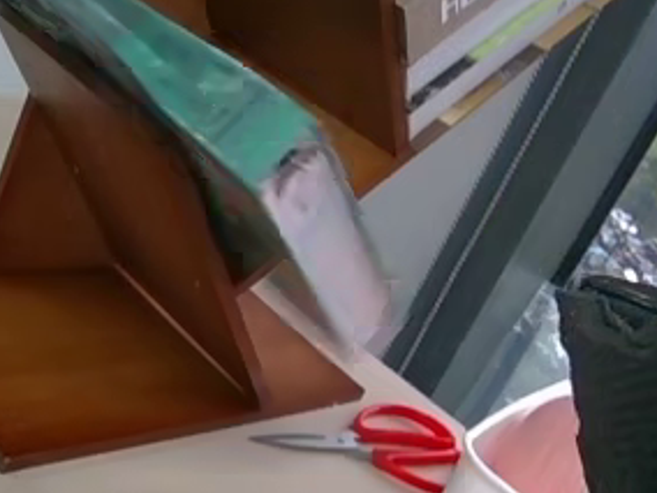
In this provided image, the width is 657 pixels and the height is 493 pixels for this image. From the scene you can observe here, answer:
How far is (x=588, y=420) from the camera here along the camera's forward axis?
0.337ft

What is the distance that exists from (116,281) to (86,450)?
16.6cm

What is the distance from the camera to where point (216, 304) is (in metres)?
0.481

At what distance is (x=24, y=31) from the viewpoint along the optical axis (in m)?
0.398

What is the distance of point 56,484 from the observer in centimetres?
40.8

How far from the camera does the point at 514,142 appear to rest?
867 millimetres

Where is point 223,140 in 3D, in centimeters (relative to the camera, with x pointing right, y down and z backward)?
(-3.6, -3.6, -31.0)

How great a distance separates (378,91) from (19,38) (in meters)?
0.167

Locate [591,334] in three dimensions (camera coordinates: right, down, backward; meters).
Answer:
(0.027, 0.009, -0.102)

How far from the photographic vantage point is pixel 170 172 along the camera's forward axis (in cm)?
38.9

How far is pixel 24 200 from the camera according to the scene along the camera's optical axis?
51.8 centimetres

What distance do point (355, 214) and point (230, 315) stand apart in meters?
0.147

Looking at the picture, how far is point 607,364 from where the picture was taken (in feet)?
0.322

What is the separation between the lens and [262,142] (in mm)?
308

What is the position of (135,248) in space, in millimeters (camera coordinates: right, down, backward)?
(-115, 1, -531)
